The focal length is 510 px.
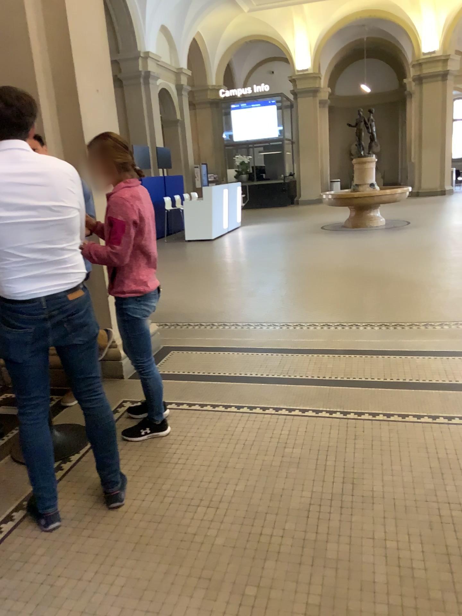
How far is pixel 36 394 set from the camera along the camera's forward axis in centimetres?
210

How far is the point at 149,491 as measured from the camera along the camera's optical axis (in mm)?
2398

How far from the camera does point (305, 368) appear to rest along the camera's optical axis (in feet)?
12.2

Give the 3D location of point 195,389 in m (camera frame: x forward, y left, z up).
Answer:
(3.50, 0.25, -0.57)

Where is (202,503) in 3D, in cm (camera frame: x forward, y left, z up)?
(229, 13, -88)

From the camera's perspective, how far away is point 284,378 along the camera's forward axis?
11.8 feet

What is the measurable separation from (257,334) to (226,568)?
2.71m

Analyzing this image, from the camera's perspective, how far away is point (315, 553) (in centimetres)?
194

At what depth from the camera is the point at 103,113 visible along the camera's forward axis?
139 inches

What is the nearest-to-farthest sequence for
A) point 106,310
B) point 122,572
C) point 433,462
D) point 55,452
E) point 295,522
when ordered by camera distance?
point 122,572, point 295,522, point 433,462, point 55,452, point 106,310

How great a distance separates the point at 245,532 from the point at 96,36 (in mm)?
3221

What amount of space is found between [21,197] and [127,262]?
72 centimetres

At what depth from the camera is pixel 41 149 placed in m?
2.02

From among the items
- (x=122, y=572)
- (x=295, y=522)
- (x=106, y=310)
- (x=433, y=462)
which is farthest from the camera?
(x=106, y=310)

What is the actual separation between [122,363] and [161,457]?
1.09 metres

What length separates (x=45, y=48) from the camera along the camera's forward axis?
10.8 feet

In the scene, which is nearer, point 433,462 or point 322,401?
point 433,462

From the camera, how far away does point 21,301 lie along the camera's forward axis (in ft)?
6.61

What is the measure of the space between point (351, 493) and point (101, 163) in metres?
1.92

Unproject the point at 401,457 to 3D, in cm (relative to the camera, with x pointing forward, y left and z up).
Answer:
(252, -84, -74)

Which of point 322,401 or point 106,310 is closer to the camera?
point 322,401

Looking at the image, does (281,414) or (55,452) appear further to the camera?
(281,414)

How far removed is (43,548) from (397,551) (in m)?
1.39
